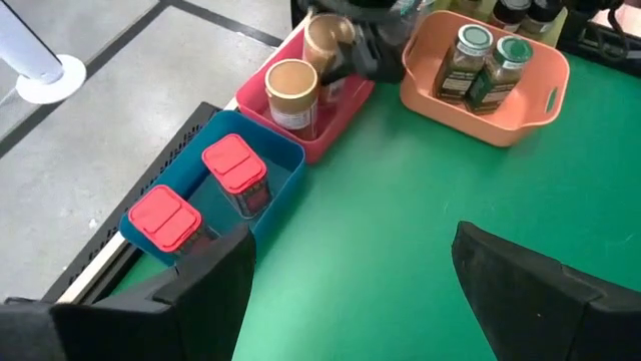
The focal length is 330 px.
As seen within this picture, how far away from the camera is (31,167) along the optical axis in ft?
4.754

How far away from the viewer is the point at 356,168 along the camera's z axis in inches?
17.63

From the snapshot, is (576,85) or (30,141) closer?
(576,85)

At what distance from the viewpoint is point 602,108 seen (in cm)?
49.9

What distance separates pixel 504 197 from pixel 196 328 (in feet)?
1.489

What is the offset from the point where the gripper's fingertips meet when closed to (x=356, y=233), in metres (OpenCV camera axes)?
(0.031, 0.043, 0.299)

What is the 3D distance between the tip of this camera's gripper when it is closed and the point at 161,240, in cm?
26.6

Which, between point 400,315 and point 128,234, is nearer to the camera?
point 128,234

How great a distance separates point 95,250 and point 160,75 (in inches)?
51.36

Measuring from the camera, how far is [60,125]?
1550 mm

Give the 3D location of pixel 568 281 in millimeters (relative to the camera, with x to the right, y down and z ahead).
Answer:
(50, 20, 65)

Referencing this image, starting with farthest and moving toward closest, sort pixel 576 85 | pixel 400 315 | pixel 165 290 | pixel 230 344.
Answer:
pixel 576 85 > pixel 400 315 > pixel 230 344 > pixel 165 290

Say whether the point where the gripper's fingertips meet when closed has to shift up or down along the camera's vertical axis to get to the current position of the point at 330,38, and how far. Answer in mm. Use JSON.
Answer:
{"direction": "up", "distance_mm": 186}

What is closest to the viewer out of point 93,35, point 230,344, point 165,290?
point 165,290

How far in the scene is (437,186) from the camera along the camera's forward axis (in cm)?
43.8

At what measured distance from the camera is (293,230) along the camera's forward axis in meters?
0.410

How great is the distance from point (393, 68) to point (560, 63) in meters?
0.286

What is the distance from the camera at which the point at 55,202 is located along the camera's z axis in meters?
1.379

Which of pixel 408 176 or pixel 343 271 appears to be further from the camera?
pixel 408 176

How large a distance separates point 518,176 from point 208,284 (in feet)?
1.566

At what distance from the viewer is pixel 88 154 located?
148.0 centimetres

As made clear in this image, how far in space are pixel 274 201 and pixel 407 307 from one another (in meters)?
0.194

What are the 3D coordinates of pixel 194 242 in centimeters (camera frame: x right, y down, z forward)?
(-13.5, 6.1, 33.9)

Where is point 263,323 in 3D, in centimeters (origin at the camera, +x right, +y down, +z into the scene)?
(-6.7, 15.6, 36.2)

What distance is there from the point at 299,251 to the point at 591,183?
410mm

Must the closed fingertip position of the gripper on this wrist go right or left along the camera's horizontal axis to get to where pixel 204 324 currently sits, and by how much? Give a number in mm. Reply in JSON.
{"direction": "left", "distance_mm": 36}

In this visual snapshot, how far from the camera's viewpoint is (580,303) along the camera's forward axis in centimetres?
5.8
